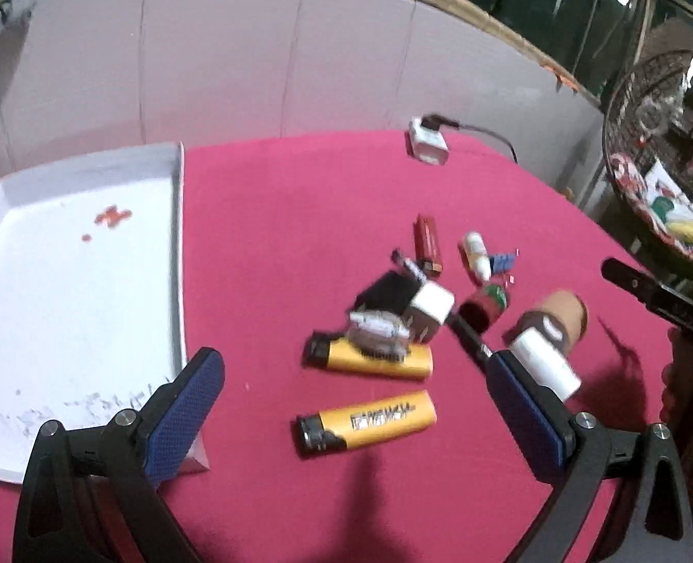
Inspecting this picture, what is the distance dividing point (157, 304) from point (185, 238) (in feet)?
0.24

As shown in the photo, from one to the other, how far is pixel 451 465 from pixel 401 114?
1.734 feet

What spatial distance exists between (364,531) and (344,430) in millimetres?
58

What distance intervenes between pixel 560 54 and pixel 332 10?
100.4cm

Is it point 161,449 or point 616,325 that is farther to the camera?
point 616,325

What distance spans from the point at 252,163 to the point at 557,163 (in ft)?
4.26

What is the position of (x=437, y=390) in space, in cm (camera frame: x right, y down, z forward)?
(5.8, 7.1, 19.1)

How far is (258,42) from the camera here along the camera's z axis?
29.4cm

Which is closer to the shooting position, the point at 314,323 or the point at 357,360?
the point at 357,360

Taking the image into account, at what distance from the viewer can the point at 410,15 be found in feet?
1.16

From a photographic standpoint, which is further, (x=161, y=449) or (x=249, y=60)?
(x=249, y=60)

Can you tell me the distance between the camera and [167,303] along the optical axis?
193 mm

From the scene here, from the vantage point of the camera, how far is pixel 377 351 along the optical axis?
0.18 meters

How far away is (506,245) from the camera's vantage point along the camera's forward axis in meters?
0.33

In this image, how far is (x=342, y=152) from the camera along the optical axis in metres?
0.41

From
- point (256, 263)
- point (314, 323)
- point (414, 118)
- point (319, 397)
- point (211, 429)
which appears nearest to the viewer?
point (211, 429)

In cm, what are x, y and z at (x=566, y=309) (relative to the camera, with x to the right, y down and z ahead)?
(16.6, 2.3, 19.6)

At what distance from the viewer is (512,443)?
6.61 inches

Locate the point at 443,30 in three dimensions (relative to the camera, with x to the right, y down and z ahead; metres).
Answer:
(0.165, -0.432, 0.400)

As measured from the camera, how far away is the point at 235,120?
35.7cm

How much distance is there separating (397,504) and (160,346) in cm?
16.6

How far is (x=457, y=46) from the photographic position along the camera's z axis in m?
0.44

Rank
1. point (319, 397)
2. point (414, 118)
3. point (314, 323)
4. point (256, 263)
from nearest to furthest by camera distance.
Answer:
point (319, 397)
point (314, 323)
point (256, 263)
point (414, 118)
